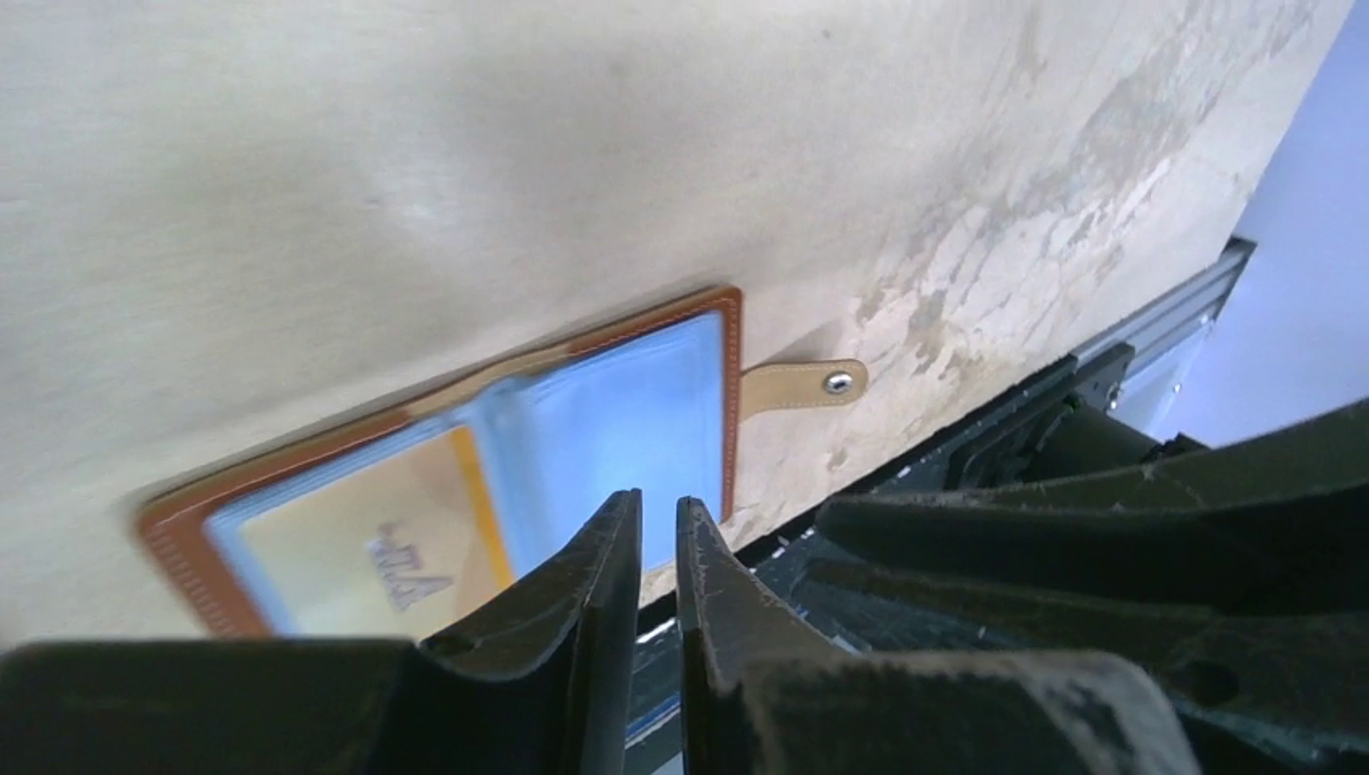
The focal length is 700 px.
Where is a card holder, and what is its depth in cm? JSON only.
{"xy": [359, 533], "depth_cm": 16.9}
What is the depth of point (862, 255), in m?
0.253
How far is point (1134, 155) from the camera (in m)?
0.356
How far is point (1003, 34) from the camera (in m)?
0.239
